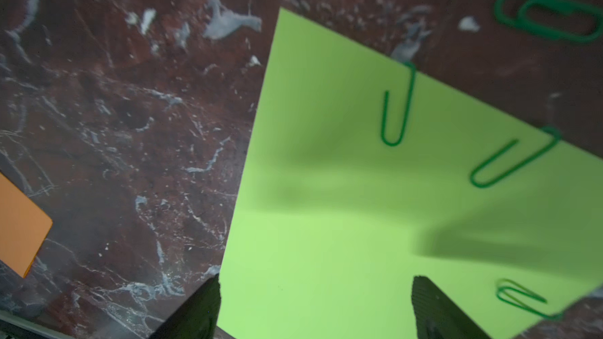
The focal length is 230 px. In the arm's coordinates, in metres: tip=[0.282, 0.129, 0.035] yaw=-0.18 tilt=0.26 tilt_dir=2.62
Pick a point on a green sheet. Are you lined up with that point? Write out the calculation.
Green sheet: at (356, 215)
Where the gripper would land: (329, 243)
Offset right in the image ≈ 0.013 m
Offset up in the image ≈ 0.020 m
Image right, in the arm's axes = (cos(yaw), sin(yaw)) = (cos(-0.18), sin(-0.18)) = (0.984, -0.179)
Image up, in the arm's axes = (-sin(yaw), cos(yaw)) = (0.179, 0.984)
Move = offset right × image right + offset up × image up = 0.013 × (0.984, -0.179) + 0.020 × (0.179, 0.984) = (0.016, 0.017) m
New position = tip + move = (0.282, 0.129) + (0.016, 0.017) = (0.298, 0.146) m
Distance to move = √(0.016² + 0.017²) = 0.023 m
Lined up (within 0.02 m)? 0.023 ≥ 0.02, so no
